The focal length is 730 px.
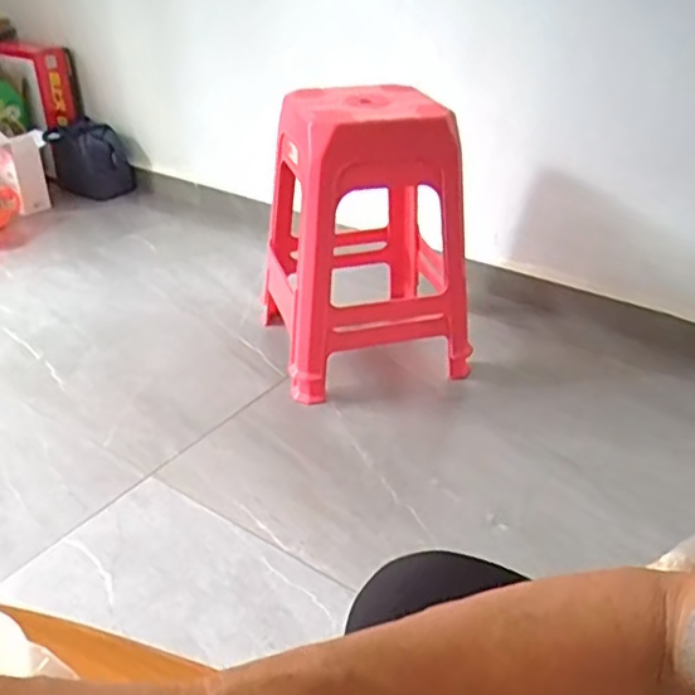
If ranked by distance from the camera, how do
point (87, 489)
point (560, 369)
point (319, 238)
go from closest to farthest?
1. point (87, 489)
2. point (319, 238)
3. point (560, 369)

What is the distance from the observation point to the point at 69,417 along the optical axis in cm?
133.6

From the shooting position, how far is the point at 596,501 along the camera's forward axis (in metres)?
1.164

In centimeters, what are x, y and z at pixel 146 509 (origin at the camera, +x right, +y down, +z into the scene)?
(-31.2, 25.2, 113.3)

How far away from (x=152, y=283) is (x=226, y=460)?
75.8 centimetres

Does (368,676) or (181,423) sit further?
(181,423)

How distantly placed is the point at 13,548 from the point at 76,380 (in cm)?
44.2

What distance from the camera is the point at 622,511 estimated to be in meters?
1.147

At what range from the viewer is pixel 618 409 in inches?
54.71

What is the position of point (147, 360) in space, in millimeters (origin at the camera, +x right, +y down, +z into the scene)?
(-409, 27, 1491)

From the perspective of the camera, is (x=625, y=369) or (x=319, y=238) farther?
(x=625, y=369)

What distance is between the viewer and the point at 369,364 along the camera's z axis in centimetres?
146.2

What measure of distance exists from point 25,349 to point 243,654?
932 mm

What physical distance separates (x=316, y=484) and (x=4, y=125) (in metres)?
1.968

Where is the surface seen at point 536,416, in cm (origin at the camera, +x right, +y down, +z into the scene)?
(35.3, 12.8, 135.8)

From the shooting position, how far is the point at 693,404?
4.647 feet

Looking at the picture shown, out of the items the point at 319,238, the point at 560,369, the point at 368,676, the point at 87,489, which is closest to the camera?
the point at 368,676

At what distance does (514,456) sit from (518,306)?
52.0cm

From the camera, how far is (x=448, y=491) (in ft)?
3.797

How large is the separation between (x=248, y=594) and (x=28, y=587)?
0.994 ft

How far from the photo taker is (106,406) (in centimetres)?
136.5

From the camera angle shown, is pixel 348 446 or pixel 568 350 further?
pixel 568 350

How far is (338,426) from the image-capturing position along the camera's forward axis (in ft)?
4.284
